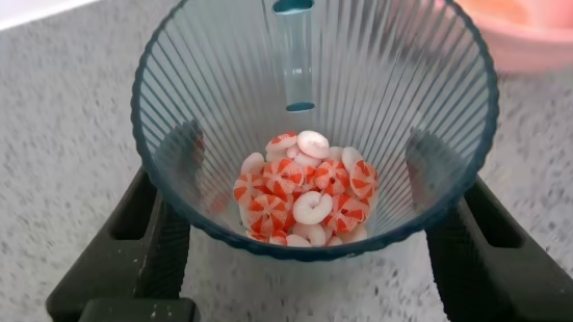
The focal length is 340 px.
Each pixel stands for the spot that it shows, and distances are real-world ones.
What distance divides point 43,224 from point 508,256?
0.874 feet

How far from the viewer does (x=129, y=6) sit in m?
0.29

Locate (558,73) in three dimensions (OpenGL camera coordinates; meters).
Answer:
(0.177, 0.057, -0.222)

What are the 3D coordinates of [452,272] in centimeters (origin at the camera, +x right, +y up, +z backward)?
(4.3, -2.9, -8.9)

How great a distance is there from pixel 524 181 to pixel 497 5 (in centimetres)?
12.7

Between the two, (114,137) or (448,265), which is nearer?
(448,265)

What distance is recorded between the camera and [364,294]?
18.9 cm

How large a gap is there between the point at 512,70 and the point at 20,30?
1.315ft

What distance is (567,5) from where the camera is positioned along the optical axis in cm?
21.7

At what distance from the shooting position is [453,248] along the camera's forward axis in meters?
0.09

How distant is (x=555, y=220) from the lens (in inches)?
7.54

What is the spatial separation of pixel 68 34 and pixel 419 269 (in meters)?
0.34

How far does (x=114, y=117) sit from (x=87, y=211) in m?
0.07

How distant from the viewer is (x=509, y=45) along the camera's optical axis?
16.9 cm

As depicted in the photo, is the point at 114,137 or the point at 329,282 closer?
the point at 329,282

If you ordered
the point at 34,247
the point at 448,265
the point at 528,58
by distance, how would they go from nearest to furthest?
1. the point at 448,265
2. the point at 528,58
3. the point at 34,247

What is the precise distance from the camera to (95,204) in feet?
0.75

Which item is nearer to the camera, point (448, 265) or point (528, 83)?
point (448, 265)

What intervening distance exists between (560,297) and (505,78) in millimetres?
200

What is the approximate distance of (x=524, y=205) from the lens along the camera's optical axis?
0.644ft

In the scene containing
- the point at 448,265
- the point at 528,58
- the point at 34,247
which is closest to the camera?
the point at 448,265

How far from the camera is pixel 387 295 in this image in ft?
0.62

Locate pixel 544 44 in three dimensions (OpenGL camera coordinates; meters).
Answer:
(0.121, 0.055, -0.159)
